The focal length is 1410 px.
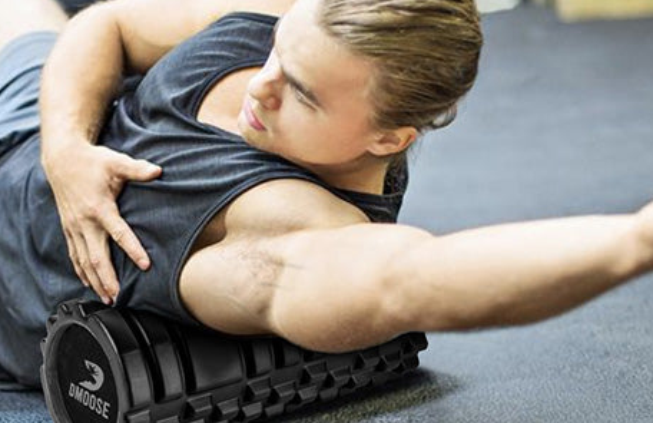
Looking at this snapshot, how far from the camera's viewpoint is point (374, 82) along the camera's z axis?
152cm

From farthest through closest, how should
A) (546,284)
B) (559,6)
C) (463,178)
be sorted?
(559,6) > (463,178) > (546,284)

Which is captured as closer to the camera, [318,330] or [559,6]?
[318,330]

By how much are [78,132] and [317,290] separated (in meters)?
0.54

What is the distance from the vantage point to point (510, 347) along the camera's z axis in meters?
2.20

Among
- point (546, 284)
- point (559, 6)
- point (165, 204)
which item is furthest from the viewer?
point (559, 6)

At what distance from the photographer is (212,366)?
1.73m

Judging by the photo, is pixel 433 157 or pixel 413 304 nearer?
pixel 413 304

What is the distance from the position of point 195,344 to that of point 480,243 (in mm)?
534

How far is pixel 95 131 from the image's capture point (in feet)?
6.14

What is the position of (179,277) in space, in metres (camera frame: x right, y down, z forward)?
(-0.17, 0.08, 1.65)

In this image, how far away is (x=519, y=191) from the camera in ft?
11.1

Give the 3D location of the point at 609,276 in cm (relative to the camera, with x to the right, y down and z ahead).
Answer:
(24, 6, 123)

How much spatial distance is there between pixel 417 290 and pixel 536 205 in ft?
6.22

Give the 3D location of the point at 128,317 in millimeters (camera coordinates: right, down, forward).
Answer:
(-244, 130, 1724)

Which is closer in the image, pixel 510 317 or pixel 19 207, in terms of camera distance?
pixel 510 317

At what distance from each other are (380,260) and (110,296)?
49 cm

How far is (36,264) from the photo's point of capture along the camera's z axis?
1.91m

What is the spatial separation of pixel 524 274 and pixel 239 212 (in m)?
0.43

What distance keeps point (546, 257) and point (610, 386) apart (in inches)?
30.2

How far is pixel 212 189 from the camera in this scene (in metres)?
1.64

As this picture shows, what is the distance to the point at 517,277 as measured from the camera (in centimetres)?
127

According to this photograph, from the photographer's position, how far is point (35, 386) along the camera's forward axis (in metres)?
2.03
